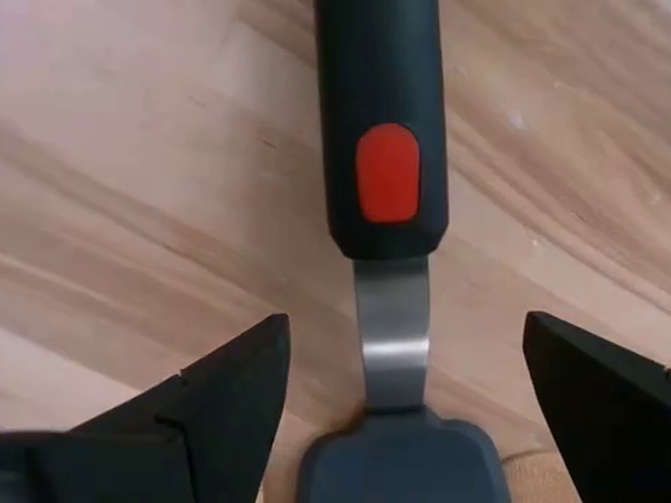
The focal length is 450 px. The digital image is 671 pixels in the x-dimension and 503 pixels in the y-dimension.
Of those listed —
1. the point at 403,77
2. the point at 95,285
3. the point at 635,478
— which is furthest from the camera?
the point at 95,285

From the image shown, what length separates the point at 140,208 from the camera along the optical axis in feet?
0.416

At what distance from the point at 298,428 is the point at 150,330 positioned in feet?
0.178

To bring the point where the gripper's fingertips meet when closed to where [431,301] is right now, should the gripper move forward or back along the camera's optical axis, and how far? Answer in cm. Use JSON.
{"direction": "forward", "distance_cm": 2.4}

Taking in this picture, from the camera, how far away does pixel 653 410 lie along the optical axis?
0.203ft

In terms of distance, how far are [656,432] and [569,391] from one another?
2.2cm

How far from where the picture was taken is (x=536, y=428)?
0.143m

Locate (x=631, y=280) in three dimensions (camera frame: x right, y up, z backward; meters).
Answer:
(0.089, -0.009, -0.128)

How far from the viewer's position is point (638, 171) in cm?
12.0

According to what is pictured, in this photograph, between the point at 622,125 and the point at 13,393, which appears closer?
the point at 622,125

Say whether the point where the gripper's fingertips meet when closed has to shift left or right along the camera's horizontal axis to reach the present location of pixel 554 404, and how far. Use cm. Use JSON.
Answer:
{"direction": "right", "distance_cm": 2.5}

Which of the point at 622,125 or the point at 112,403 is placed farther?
the point at 112,403

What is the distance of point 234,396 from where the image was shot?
0.073 meters

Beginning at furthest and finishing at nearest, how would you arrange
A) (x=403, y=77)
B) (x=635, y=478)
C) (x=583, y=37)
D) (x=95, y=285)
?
(x=95, y=285)
(x=583, y=37)
(x=403, y=77)
(x=635, y=478)

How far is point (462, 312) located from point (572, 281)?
0.112 ft

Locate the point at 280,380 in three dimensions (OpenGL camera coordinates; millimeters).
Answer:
(-12, -27, -97)

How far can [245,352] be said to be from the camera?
84 millimetres

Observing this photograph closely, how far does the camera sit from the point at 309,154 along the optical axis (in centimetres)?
12.1

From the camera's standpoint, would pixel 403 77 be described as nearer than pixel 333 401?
Yes

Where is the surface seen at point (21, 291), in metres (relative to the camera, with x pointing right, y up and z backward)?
(-0.088, -0.011, -0.134)

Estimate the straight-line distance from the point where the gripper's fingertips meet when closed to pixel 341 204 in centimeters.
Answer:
3.5

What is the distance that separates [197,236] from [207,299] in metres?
0.019

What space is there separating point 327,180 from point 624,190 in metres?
0.086

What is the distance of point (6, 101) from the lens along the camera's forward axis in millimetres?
120

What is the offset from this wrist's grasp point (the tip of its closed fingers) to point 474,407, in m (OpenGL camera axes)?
(0.025, -0.032, -0.034)

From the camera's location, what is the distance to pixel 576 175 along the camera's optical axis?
0.121m

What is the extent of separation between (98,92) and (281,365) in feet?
0.273
